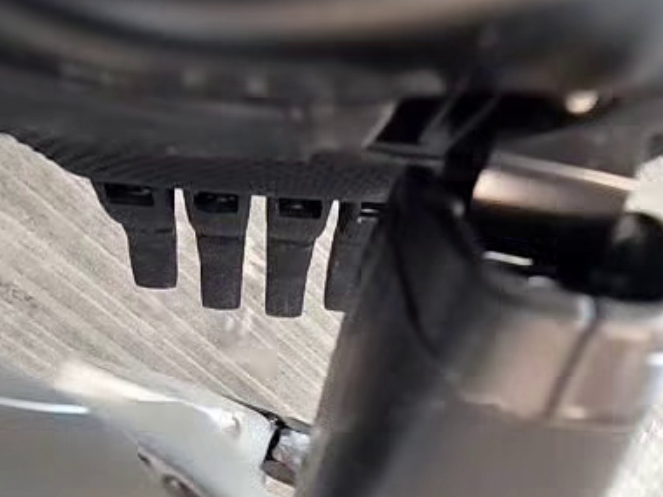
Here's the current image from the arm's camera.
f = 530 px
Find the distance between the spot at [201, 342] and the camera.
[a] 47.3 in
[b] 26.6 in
b

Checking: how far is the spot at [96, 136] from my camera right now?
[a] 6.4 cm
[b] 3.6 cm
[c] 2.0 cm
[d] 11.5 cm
a

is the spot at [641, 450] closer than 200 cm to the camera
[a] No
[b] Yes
b

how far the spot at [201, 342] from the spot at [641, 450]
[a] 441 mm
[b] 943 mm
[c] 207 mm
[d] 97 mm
b

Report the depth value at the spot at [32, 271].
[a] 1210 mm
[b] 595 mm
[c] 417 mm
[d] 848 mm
b

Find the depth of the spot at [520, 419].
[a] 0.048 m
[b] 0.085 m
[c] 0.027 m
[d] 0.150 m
a

